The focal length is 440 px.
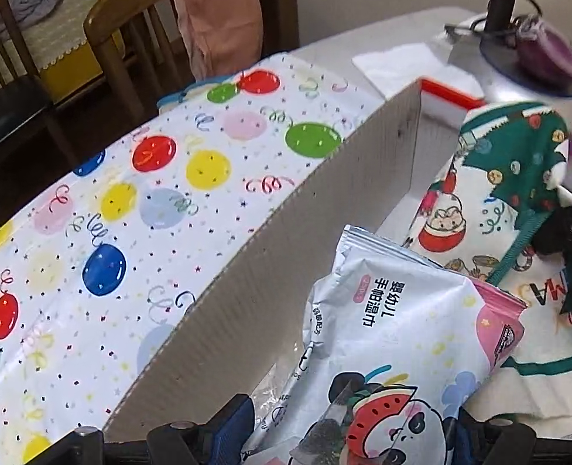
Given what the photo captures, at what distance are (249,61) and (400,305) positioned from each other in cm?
84.0

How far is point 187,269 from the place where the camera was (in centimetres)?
31.2

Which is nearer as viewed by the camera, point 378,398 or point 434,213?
point 378,398

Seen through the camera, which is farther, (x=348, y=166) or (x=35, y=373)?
(x=35, y=373)

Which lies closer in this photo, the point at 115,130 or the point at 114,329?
the point at 114,329

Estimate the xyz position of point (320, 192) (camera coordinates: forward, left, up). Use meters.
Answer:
(0.214, -0.017, 0.019)

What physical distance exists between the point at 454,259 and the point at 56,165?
1662 millimetres

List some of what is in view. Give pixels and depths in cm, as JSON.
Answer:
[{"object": "cloth", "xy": [510, 160], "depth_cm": 18.0}, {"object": "soft tissue pack", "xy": [393, 353], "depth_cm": 13.1}, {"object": "open cardboard box", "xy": [287, 236], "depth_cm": 20.8}, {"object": "balloon-print tablecloth", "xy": [112, 212], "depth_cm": 35.5}]

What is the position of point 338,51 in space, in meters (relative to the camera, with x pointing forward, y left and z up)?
(0.452, -0.052, 0.200)

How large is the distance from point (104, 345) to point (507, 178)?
27.2 cm

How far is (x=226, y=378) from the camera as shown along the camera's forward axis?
213 mm

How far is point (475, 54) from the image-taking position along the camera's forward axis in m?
0.39

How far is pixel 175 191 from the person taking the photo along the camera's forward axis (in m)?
0.36

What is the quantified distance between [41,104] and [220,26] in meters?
0.65

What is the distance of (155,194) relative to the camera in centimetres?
35.9

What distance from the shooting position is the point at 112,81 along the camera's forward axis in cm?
73.3

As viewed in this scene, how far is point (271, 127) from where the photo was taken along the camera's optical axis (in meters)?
0.39

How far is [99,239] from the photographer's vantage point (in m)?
0.34
